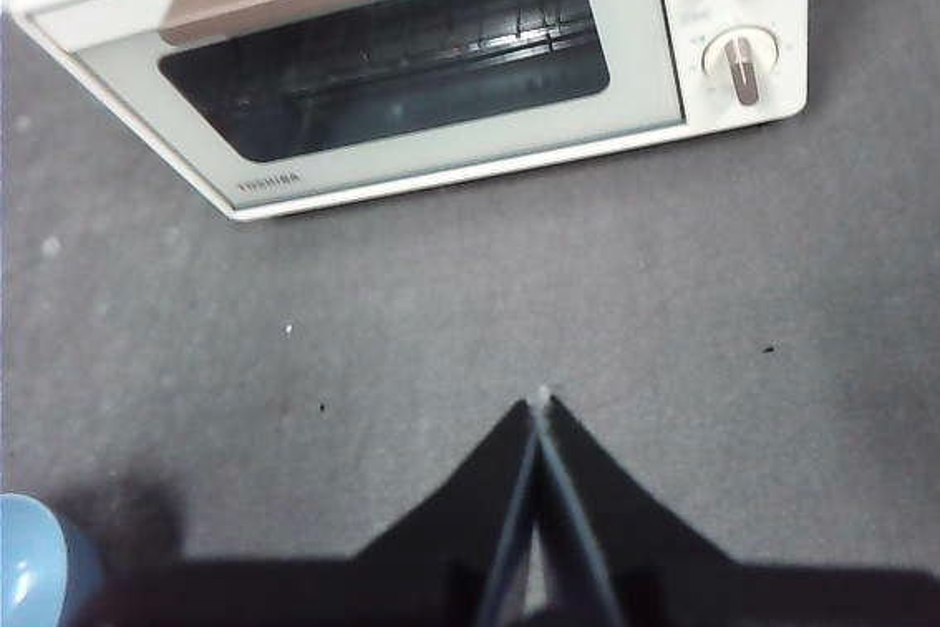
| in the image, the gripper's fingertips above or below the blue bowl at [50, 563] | above |
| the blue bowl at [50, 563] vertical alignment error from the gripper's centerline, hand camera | down: 22.3 cm |
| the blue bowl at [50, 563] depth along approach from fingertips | 20.7 cm |
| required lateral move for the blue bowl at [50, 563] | left |
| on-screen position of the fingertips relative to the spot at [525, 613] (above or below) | above |
